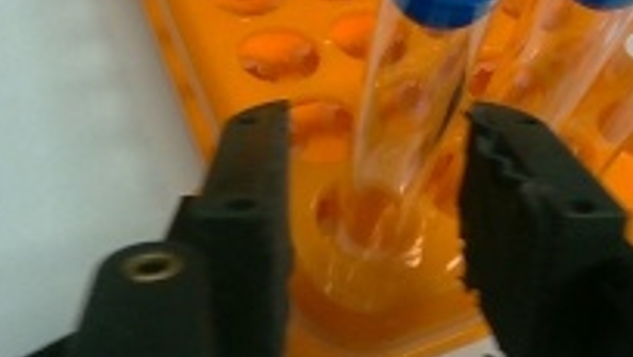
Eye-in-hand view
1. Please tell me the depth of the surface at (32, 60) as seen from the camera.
20.8cm
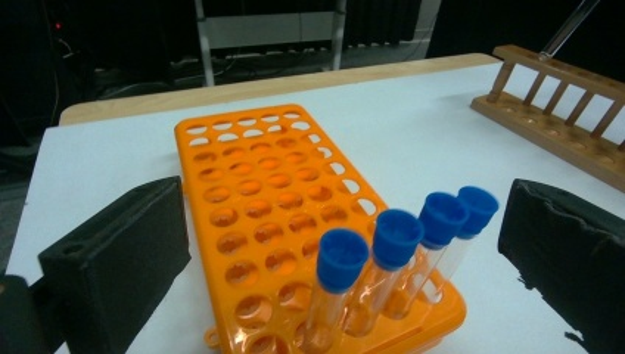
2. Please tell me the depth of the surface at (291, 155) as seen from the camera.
26.2cm
